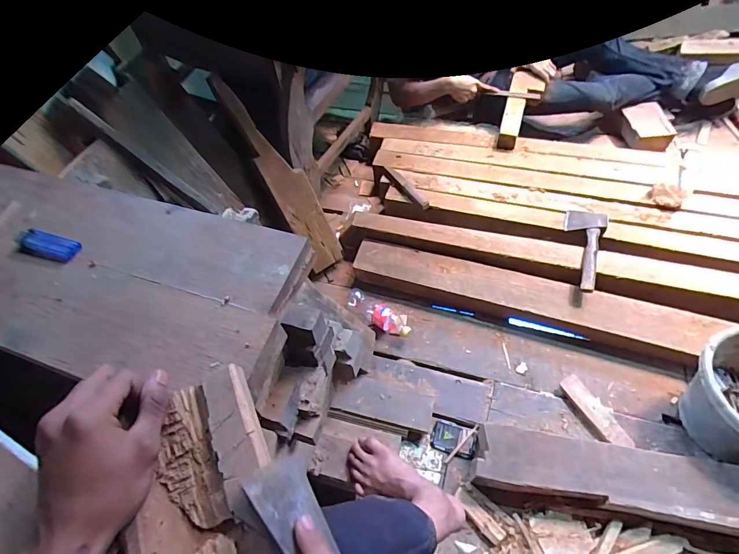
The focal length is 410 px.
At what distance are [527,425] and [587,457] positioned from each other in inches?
5.81

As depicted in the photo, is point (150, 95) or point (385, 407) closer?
point (150, 95)

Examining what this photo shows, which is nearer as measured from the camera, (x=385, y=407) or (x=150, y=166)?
(x=150, y=166)

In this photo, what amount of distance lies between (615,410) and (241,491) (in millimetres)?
1003

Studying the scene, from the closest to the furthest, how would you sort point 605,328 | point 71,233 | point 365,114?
point 71,233, point 605,328, point 365,114

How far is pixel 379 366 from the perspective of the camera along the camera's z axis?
1071 millimetres

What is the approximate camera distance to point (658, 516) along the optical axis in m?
0.805

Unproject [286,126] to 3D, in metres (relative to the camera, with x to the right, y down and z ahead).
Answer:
(-0.210, -0.379, 1.038)

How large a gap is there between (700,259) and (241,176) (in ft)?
4.022

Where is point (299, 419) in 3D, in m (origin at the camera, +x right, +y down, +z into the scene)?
(-0.090, 0.182, 0.525)

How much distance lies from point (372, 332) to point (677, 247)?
2.814 ft

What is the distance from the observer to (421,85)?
4.667 ft

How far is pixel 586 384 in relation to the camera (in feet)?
3.399

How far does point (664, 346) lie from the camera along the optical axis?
102.5 centimetres

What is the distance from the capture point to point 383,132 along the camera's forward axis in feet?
4.630

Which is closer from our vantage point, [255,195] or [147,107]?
[147,107]

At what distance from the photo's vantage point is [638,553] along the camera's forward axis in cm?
82.5

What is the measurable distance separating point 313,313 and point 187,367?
0.170 metres

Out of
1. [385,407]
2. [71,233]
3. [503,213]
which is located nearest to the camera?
[71,233]

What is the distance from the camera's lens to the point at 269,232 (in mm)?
468

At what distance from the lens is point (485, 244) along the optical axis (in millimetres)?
1157

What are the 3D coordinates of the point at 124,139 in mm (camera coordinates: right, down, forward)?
(-415, -233, 696)

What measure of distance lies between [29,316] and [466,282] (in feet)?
3.095
